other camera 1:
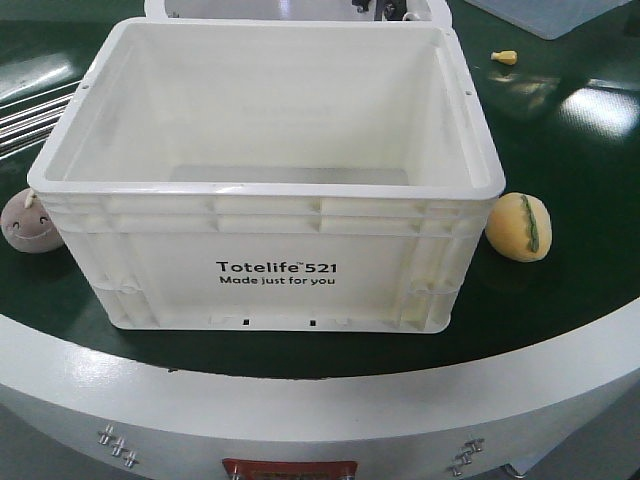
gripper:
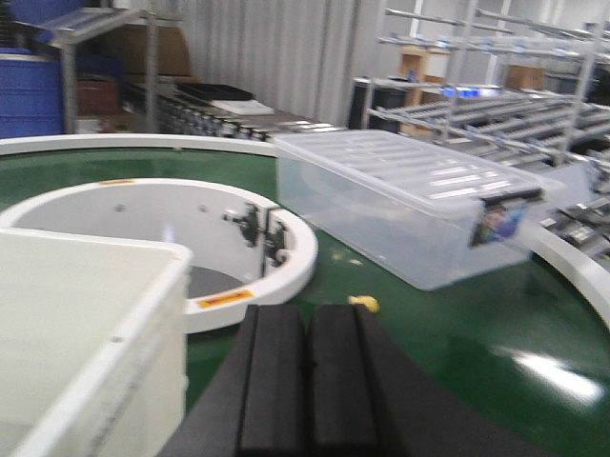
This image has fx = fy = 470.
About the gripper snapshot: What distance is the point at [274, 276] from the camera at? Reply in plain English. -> The scene depth at the point at [274, 276] is 30.7 in.
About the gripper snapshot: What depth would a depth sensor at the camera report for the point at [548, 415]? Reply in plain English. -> The scene depth at the point at [548, 415] is 22.7 in.
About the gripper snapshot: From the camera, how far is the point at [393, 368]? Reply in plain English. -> The distance from the camera to the point at [393, 368] comes out to 3.7 in.
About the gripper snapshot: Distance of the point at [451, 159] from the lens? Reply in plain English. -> The point at [451, 159] appears at a camera distance of 44.0 in.
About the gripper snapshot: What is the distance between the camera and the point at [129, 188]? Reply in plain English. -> The picture puts the point at [129, 188] at a depth of 46.3 in.
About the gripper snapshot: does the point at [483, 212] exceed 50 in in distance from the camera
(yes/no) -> No.
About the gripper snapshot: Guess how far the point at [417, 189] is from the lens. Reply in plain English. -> The distance from the camera to the point at [417, 189] is 33.6 in.
